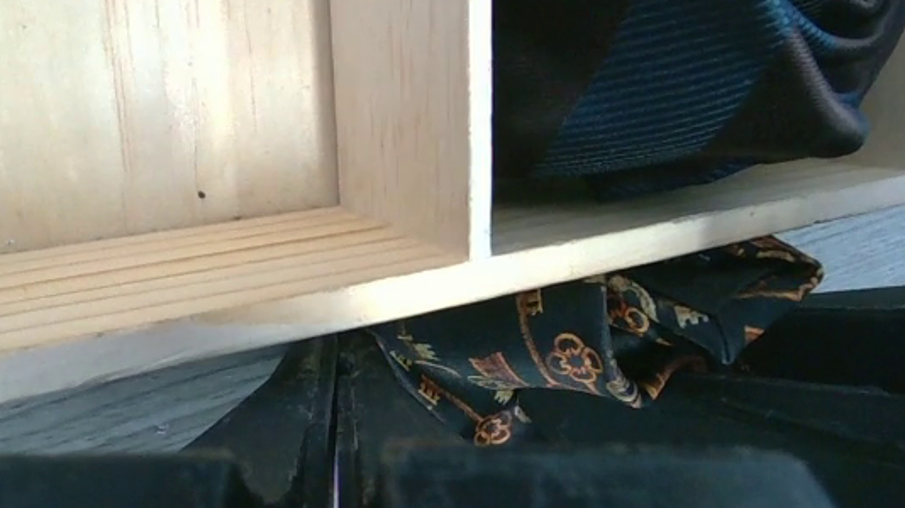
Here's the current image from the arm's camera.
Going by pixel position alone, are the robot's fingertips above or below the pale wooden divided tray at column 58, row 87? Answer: Below.
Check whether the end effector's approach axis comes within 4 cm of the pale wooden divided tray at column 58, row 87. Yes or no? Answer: No.
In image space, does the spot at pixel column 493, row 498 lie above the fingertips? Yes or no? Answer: No.
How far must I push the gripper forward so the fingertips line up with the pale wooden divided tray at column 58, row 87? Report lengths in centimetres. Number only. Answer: 1.2
